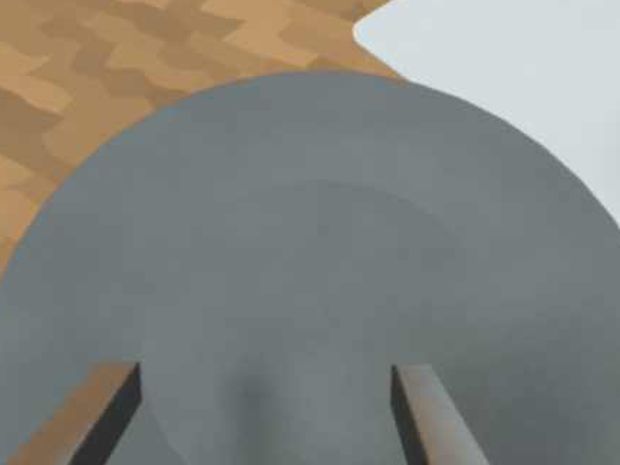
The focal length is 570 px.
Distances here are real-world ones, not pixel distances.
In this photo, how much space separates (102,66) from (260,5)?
105mm

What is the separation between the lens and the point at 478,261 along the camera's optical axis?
0.258 m

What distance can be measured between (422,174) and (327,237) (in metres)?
0.058

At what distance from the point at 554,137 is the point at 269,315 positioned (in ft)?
0.587

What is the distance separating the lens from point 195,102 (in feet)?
0.929

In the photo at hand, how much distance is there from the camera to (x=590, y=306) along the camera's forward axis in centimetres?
23.5

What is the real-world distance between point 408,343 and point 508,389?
0.141 feet

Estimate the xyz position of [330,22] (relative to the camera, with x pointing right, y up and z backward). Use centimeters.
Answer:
(1.3, 12.9, -34.9)

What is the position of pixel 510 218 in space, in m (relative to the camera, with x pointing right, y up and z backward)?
(0.092, 0.006, -0.262)

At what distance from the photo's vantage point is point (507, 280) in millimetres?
251

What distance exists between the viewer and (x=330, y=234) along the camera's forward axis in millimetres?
265

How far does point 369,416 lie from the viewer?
222 millimetres

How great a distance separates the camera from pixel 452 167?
0.276 meters

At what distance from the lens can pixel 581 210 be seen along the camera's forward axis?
0.829 feet

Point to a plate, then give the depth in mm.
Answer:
[315,299], 248 mm
